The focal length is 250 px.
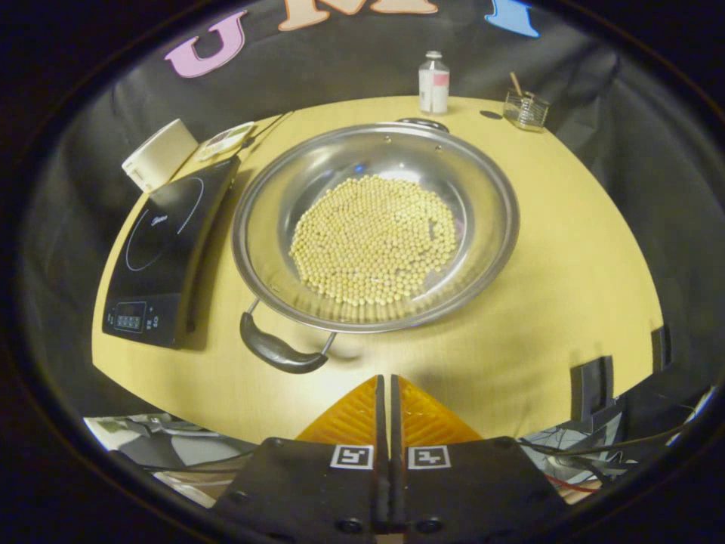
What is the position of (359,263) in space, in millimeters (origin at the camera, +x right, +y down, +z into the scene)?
(-3, -10, 245)

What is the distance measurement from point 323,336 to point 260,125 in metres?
0.66

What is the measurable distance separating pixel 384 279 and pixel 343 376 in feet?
0.36

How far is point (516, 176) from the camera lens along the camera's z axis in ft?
0.93

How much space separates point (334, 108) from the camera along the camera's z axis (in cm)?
48.3

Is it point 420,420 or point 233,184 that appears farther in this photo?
point 233,184

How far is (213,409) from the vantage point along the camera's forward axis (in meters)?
0.20

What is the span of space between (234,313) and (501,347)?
0.931 feet

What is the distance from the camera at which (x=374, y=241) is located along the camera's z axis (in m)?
0.25

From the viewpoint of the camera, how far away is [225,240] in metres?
0.31

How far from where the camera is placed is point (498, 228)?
0.19 meters

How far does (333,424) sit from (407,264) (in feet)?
0.59

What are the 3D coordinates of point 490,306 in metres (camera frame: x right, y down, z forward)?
(0.121, 0.037, 0.204)

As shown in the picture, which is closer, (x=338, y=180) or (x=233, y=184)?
(x=338, y=180)

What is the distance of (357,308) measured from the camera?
0.714 feet

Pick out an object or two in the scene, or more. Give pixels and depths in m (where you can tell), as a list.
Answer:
- black induction cooktop (161, 241)
- wide steel pot (327, 170): 0.288 m
- bottle (433, 83)

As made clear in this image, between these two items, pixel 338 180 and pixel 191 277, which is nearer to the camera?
pixel 191 277

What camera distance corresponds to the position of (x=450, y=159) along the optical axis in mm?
240
